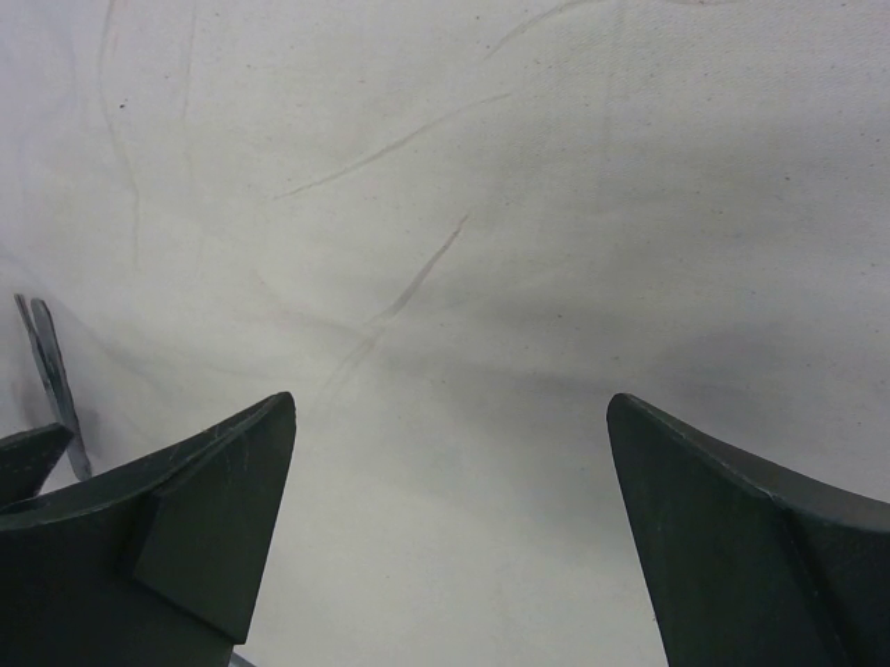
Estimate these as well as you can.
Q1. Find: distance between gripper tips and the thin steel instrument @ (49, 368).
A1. Around 30.5 centimetres to the thin steel instrument @ (49, 368).

